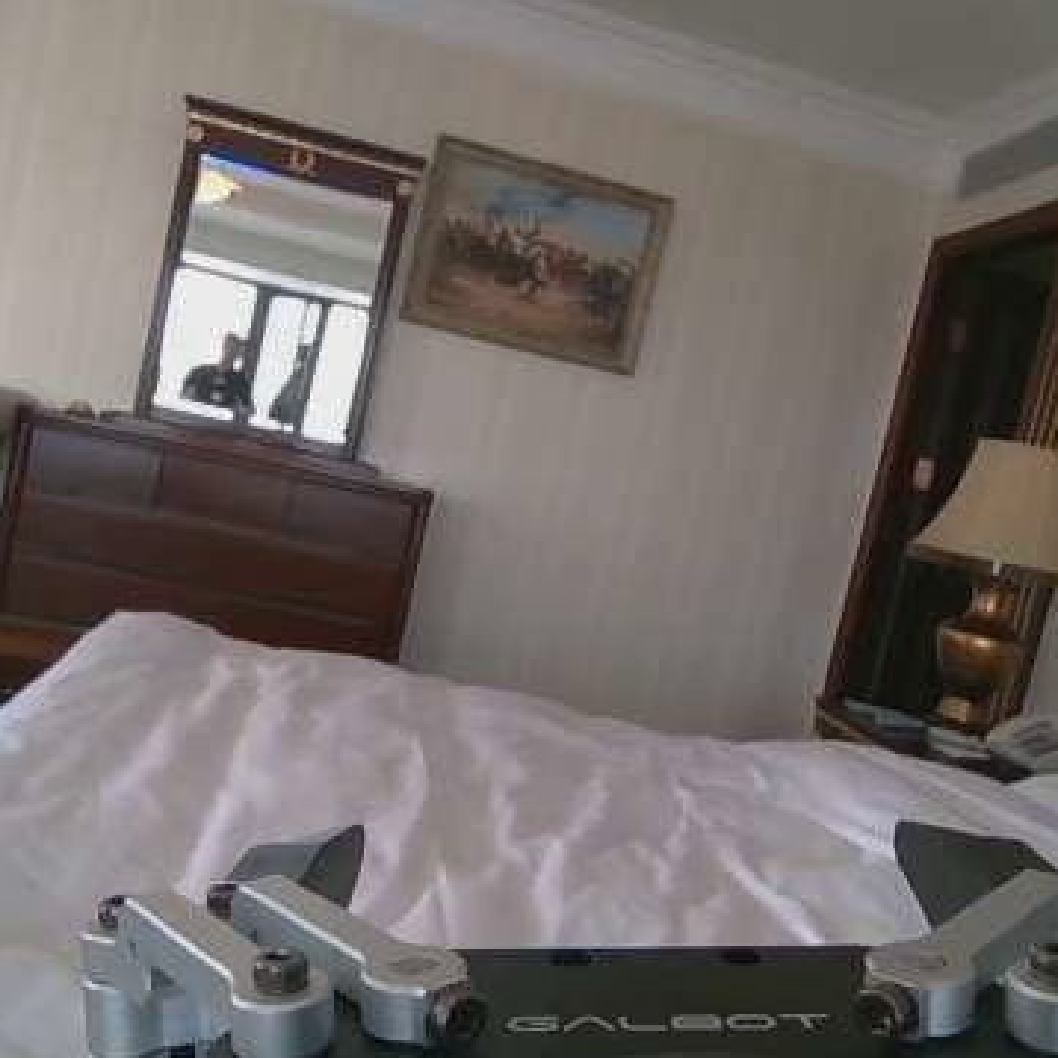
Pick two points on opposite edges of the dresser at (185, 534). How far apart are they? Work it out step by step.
Real size ≈ 113.7 cm
Opposite edges: (5, 504), (416, 573)
Size in pixels = sqrt((416 - 5)^2 + (573 - 504)^2) = 417 px
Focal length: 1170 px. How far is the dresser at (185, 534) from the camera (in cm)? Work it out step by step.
Depth = focal length * real size / size in pixels = 1170 * 113.7 / 417 = 319.0 cm
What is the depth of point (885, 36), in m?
3.499
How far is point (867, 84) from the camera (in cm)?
387.2
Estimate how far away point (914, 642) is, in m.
4.023
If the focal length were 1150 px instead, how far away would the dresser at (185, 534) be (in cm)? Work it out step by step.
Depth = focal length * real size / size in pixels = 1150 * 113.7 / 417 = 313.6 cm
